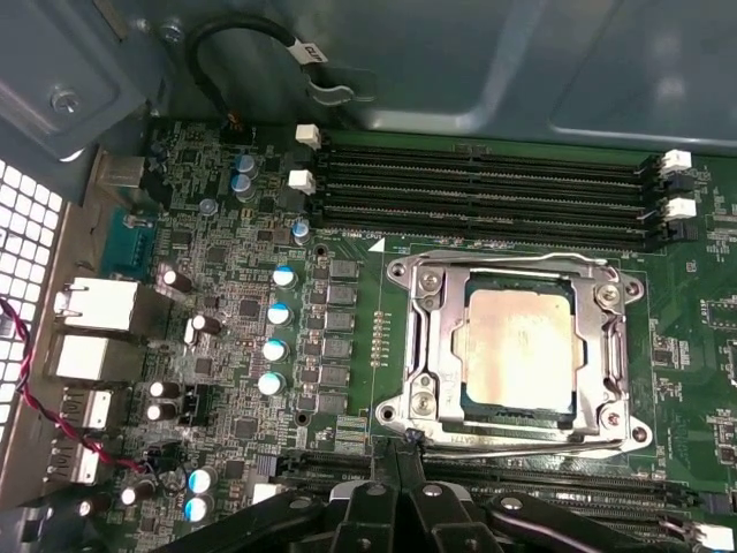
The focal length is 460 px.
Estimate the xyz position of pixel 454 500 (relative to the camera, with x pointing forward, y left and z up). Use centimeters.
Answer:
(10.3, -2.0, -5.0)

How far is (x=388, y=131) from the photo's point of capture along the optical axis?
204 millimetres

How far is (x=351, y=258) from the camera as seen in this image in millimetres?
189

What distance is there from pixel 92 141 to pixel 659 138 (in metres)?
0.22

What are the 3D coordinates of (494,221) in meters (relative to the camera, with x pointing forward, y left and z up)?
(0.189, -0.053, 0.025)

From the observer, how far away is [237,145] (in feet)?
0.66

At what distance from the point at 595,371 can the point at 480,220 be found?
7.3 cm

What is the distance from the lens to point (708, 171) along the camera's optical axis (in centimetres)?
19.7

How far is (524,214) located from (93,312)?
0.547 ft

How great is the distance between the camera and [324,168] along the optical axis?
0.19 meters

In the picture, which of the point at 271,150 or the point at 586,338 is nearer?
the point at 586,338

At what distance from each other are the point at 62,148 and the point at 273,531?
0.13 meters

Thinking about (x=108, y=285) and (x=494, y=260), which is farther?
(x=494, y=260)

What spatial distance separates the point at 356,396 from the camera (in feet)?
0.58

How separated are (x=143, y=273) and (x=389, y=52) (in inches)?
5.07

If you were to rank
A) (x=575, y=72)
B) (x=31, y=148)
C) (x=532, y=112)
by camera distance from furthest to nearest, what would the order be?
(x=532, y=112)
(x=575, y=72)
(x=31, y=148)

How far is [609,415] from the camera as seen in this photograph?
0.549 ft

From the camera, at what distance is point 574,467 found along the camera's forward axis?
0.547 feet

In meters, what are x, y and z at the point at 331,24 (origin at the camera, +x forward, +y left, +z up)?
(0.152, 0.012, 0.086)

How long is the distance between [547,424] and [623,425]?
0.090ft

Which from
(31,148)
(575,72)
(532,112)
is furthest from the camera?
(532,112)

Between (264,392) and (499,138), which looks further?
(499,138)

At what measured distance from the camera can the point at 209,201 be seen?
194mm
